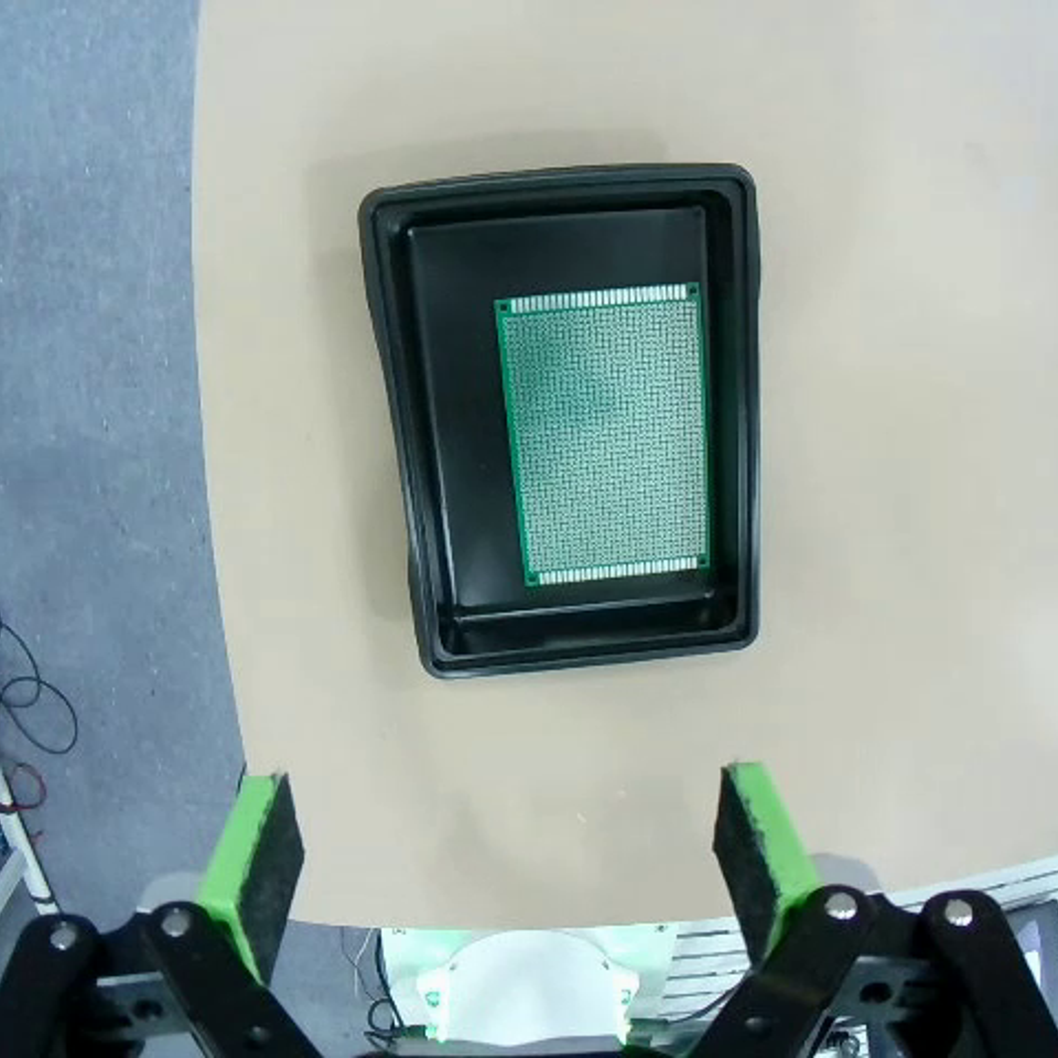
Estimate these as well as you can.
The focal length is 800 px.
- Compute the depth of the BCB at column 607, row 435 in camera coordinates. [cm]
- 31.3 cm.
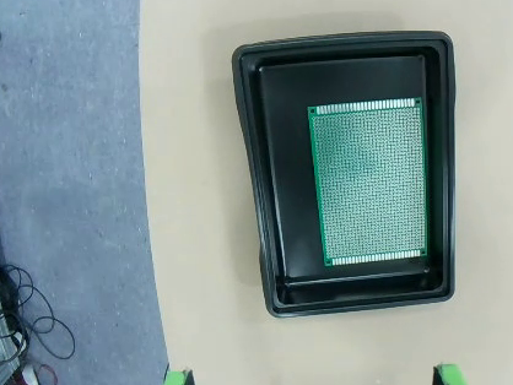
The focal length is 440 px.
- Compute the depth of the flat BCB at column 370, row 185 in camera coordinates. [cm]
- 31.4 cm.
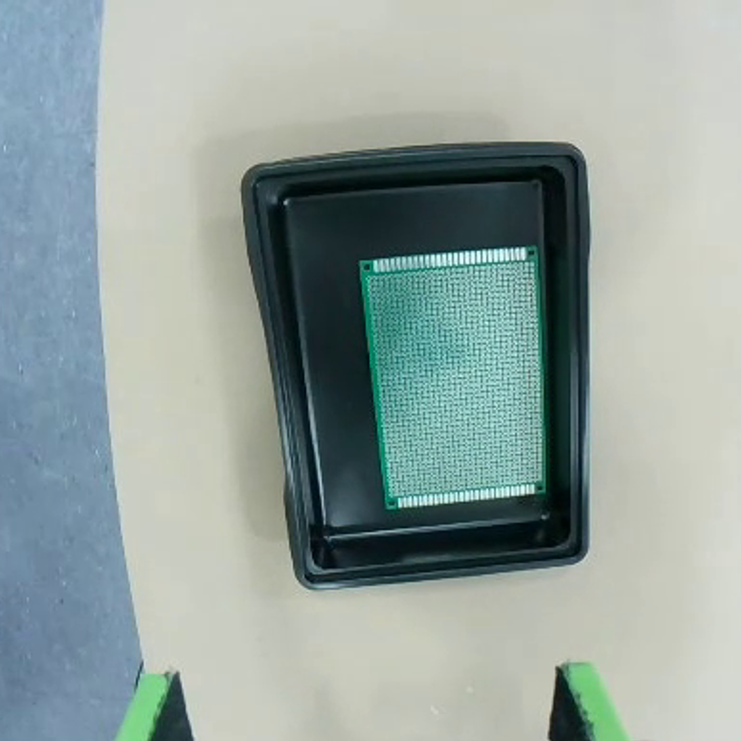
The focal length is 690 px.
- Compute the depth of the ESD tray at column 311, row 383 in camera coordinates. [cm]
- 31.3 cm.
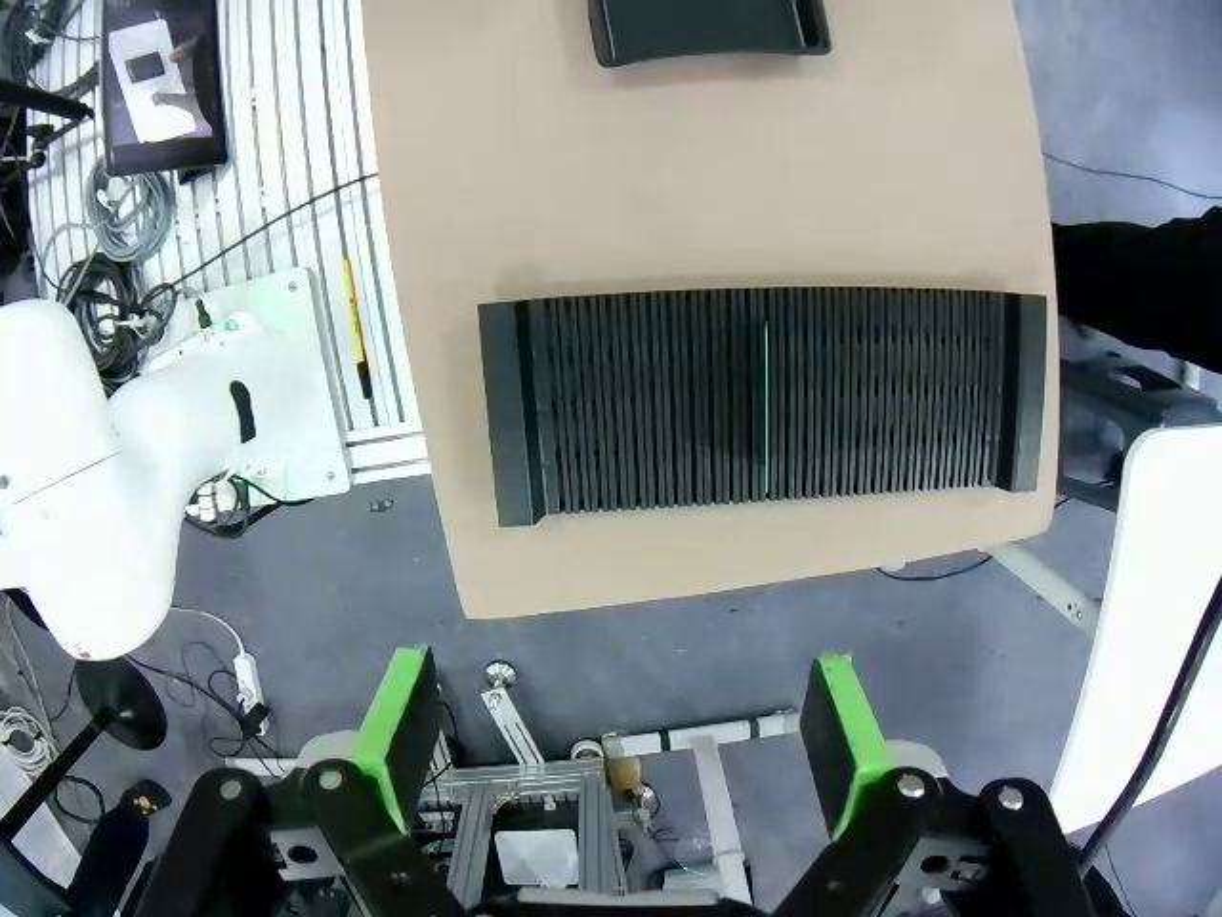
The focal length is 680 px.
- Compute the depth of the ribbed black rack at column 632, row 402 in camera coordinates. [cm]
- 54.8 cm.
